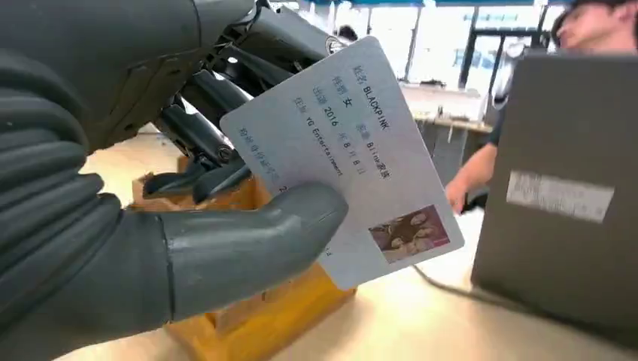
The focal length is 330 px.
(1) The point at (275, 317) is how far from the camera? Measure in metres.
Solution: Roughly 0.262 metres.
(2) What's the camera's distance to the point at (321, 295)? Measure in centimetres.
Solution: Around 30.5 centimetres.
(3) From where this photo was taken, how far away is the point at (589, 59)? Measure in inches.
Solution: Its depth is about 9.9 inches.
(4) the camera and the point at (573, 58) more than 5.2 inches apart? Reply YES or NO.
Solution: YES.
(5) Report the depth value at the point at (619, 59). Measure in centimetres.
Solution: It's roughly 24.4 centimetres from the lens.
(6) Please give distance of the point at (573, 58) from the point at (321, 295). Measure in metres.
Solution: About 0.292 metres, straight-line.
